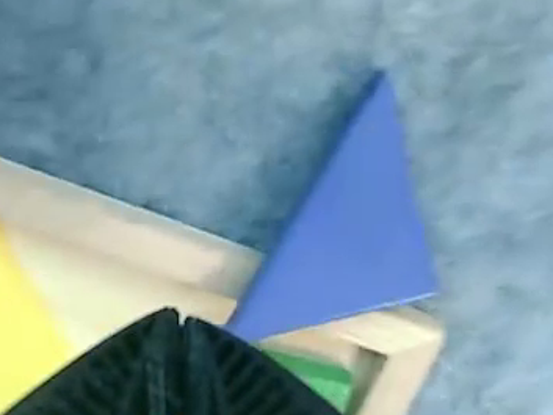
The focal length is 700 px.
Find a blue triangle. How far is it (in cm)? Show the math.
Location: (353, 254)
Edge pixels: (303, 201), (434, 280)
Apparent size = sqrt((434 - 303)**2 + (280 - 201)**2) = 153 px
Physical size ~ 3.4 cm
Depth = focal length * physical size / apparent size = 700 * 3.4 / 153 = 15.6 cm
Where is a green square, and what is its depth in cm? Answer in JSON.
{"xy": [328, 379], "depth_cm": 16.1}
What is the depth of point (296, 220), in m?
0.150
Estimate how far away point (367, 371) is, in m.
0.163
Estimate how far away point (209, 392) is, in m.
0.109
